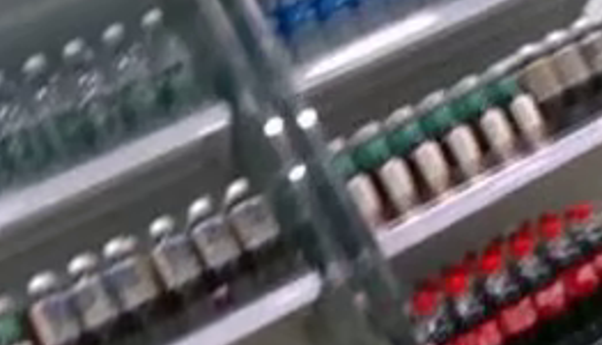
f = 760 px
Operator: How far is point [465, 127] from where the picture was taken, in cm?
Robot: 141.6 cm.
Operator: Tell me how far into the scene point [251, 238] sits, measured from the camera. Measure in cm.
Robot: 129.3 cm.
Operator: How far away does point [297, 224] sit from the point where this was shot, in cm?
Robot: 124.3 cm.
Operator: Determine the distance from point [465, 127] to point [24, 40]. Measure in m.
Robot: 0.846 m.
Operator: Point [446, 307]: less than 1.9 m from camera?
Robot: Yep.
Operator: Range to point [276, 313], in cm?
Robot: 122.5 cm.
